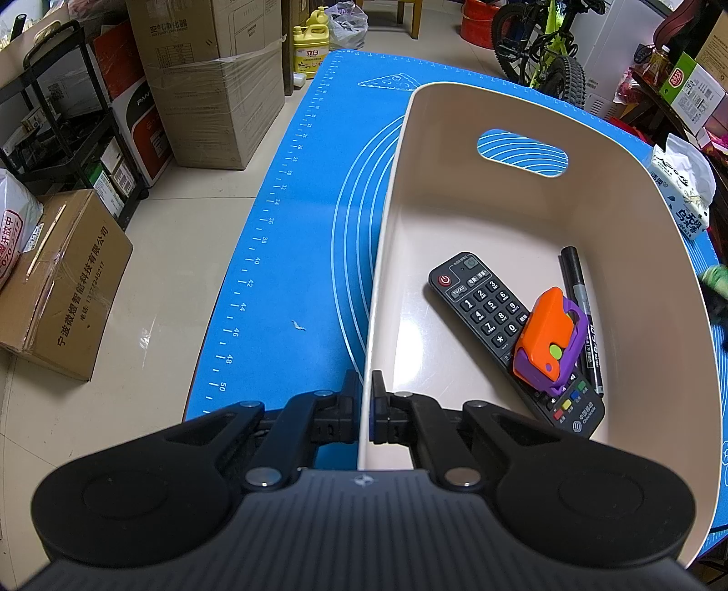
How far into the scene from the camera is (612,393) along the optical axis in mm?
214

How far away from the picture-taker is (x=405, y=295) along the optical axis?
255 millimetres

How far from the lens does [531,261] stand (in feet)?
0.919

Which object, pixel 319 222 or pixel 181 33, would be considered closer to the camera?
pixel 319 222

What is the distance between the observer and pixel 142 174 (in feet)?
2.691

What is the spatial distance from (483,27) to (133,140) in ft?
6.406

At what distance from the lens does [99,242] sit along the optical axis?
24.69 inches

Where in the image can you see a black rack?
[68, 137]

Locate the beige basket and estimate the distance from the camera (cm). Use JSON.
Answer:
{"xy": [637, 254], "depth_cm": 20.7}

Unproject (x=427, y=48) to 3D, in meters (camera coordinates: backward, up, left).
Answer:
(-1.479, 1.371, -0.343)

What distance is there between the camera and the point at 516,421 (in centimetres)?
7.6

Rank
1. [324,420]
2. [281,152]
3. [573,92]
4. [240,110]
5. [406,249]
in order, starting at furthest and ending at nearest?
[240,110] → [573,92] → [281,152] → [406,249] → [324,420]

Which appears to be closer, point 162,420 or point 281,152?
point 281,152

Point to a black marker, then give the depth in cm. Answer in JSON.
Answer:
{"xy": [574, 277], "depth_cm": 26.6}

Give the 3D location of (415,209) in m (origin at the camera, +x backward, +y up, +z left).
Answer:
(-0.286, 0.076, -0.043)

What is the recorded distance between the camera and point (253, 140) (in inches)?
37.12

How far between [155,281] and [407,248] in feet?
2.429

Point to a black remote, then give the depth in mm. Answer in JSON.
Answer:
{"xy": [482, 308], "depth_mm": 235}

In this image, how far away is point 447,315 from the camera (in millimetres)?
250

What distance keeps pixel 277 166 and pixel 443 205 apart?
6.62 inches

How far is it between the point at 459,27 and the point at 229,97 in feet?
6.542
